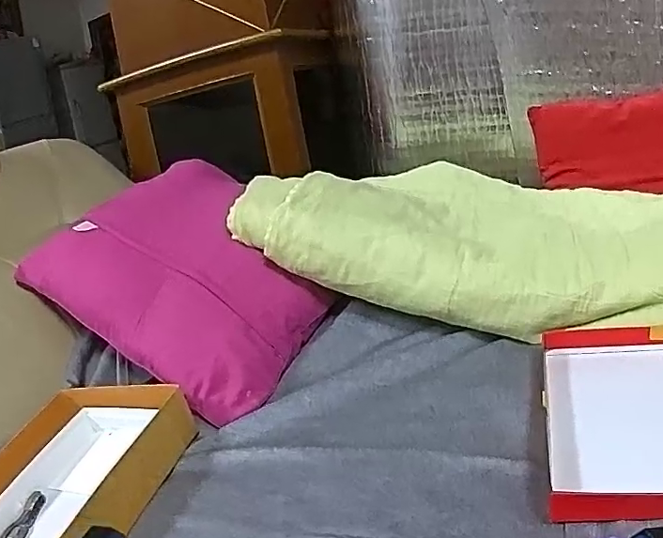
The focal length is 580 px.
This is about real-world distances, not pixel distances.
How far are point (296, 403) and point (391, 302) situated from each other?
17.1 cm

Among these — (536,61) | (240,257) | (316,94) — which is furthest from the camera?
(316,94)

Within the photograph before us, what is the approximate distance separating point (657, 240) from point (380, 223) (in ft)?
1.16

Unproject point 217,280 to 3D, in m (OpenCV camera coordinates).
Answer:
(-0.141, 0.012, 0.705)

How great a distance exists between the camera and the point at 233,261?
72.6cm

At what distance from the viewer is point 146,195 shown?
32.24 inches

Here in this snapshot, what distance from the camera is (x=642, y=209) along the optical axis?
0.79 metres

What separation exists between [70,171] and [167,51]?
0.32 meters

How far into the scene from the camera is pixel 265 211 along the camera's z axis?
726mm

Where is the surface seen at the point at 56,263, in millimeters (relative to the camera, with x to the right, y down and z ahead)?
(-365, -19, 707)

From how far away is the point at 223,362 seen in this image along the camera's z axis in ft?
2.10

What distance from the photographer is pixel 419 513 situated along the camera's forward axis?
16.80 inches

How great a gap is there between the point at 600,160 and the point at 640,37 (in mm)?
289

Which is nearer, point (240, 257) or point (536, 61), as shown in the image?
point (240, 257)

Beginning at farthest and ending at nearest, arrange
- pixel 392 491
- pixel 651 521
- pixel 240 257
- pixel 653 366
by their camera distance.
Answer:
pixel 240 257, pixel 653 366, pixel 392 491, pixel 651 521

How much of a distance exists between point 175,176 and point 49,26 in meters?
4.84

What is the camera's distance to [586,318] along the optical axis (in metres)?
0.62

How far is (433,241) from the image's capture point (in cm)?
68.1

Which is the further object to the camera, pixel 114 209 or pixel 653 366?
pixel 114 209

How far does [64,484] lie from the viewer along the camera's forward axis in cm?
55.9

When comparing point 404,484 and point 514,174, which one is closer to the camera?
point 404,484

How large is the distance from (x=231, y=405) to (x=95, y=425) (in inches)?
7.03

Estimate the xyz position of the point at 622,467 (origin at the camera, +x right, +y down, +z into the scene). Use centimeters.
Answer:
(24.1, 15.8, 41.3)
